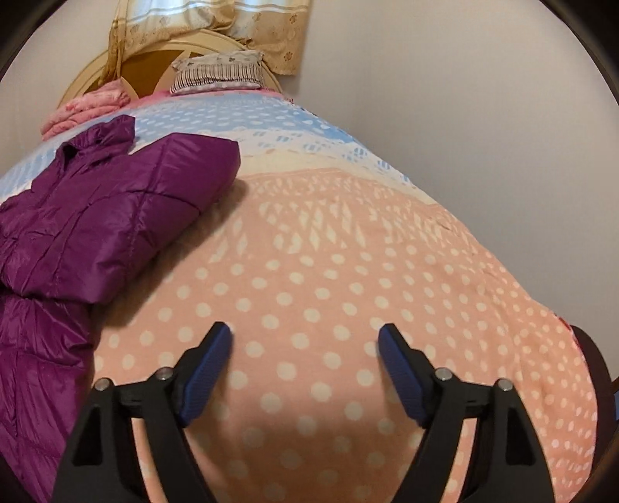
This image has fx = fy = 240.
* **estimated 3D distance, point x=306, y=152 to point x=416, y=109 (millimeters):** 1191
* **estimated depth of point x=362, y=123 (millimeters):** 1557
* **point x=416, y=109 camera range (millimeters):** 1024
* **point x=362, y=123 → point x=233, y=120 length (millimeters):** 1471
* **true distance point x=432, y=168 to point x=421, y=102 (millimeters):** 407
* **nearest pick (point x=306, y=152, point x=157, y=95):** point x=306, y=152
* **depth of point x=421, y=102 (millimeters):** 976
